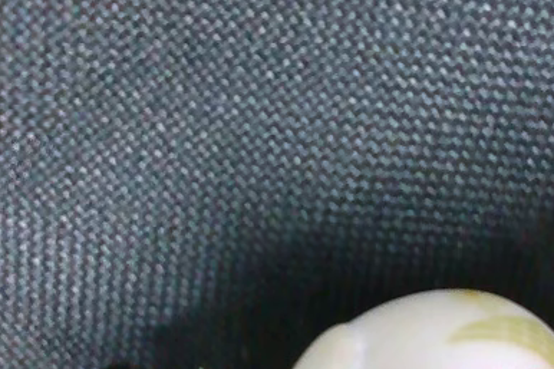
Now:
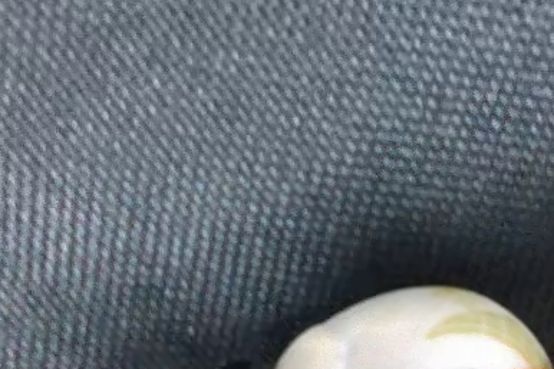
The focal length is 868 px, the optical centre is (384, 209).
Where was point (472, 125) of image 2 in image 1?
[470, 159]
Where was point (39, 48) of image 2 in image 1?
[47, 96]
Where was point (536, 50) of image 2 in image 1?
[529, 85]
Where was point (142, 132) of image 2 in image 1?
[149, 176]
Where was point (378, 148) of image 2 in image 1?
[378, 185]
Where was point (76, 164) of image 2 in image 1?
[86, 209]
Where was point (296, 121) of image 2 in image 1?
[297, 161]
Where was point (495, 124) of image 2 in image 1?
[492, 158]
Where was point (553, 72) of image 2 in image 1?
[547, 106]
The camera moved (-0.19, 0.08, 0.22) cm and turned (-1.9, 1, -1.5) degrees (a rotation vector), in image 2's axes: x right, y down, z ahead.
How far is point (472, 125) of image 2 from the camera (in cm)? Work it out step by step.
Match in image 1: (470, 159)
Lens distortion: small
Corrected for the turn = (470, 159) rotated by (1.9, -1, 1.5) degrees = (457, 132)
Shift in x = 457 - 472 = -15 px
Pixels from centre = 457 - 384 = 73 px
Depth = (focal length * move right - pixels from centre * move ahead) / shift = (868 * (-0.19) - 73 * 0.22) / (-15) = (-164.92 - 16.06) / (-15) = -180.98 / (-15) = 12.1 cm
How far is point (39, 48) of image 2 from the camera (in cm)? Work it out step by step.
Match in image 1: (47, 96)
Lens distortion: small
Corrected for the turn = (47, 96) rotated by (1.9, -1, 1.5) degrees = (31, 57)
Shift in y = 57 - 48 = 9 px, too small to triangulate
Estimated depth ≈ 11.5 cm
